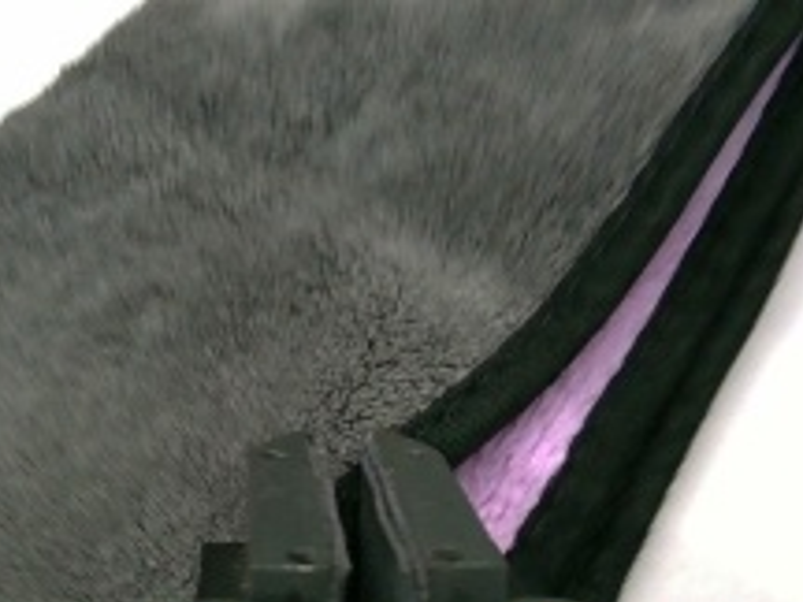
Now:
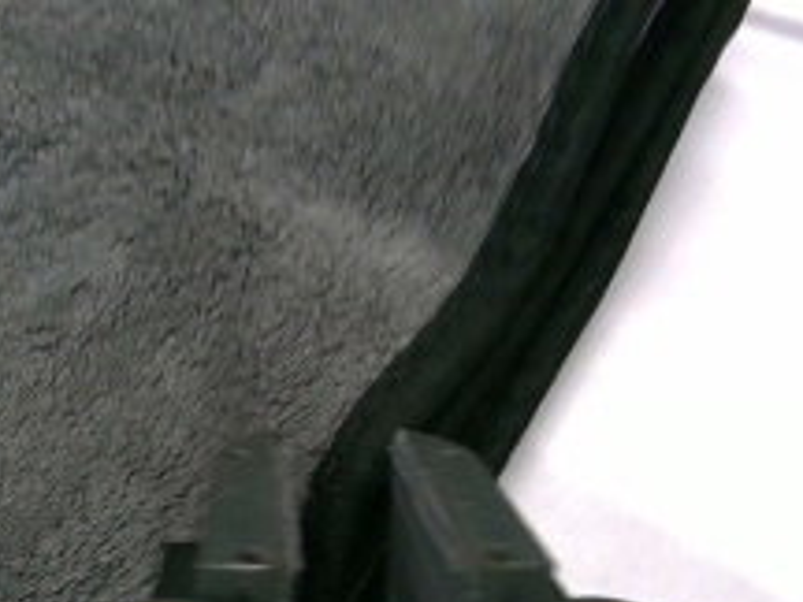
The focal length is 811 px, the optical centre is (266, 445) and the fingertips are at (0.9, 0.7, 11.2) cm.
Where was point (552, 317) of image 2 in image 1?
[701, 349]
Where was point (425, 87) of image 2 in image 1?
[525, 126]
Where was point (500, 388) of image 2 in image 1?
[655, 420]
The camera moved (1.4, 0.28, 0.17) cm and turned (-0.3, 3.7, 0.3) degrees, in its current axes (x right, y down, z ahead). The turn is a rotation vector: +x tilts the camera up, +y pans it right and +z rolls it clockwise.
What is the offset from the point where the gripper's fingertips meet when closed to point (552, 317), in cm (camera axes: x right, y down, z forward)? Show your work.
Same point in image 1: (701, 349)
Lens distortion: small
Without the rotation = (701, 349) rotated by (0.3, -3.7, -0.3) degrees = (635, 346)
Parallax in x = 635 − 552 = 83 px
Pixels from centre = 635 − 266 = 369 px
Depth = (focal length × move right − pixels from centre × move ahead) ÷ parallax = (811 × 1.4 − 369 × 0.17) ÷ 83 = (1135.4 − 62.73) ÷ 83 = 1072.67 ÷ 83 = 12.9 cm
Right of the camera = (x − centre x) × depth ÷ focal length = (552 − 266) × 12.9 ÷ 811 = 4.5 cm
Down from the camera = (y − centre y) × depth ÷ focal length = (317 − 445) × 12.9 ÷ 811 = -2.0 cm
From the fingertips = (right, down, depth) − fingertips = (4.5, -2.0, 12.9) − (0.9, 0.7, 11.2) = (3.6, -2.7, 1.7) cm
Would closing now pinch that exact spot? no
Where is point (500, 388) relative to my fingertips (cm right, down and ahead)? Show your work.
Same point in image 1: (655, 420)
Lens distortion: small
Without the rotation = (655, 420) rotated by (0.3, -3.7, -0.3) degrees = (592, 415)
Parallax in x = 592 − 500 = 92 px
Pixels from centre = 592 − 266 = 326 px
Depth = (focal length × move right − pixels from centre × move ahead) ÷ parallax = (811 × 1.4 − 326 × 0.17) ÷ 92 = (1135.4 − 55.42) ÷ 92 = 1079.98 ÷ 92 = 11.7 cm
Right of the camera = (x − centre x) × depth ÷ focal length = (500 − 266) × 11.7 ÷ 811 = 3.4 cm
Down from the camera = (y − centre y) × depth ÷ focal length = (388 − 445) × 11.7 ÷ 811 = -0.8 cm
From the fingertips = (right, down, depth) − fingertips = (3.4, -0.8, 11.7) − (0.9, 0.7, 11.2) = (2.5, -1.5, 0.5) cm
Would closing now pinch that exact spot? maybe
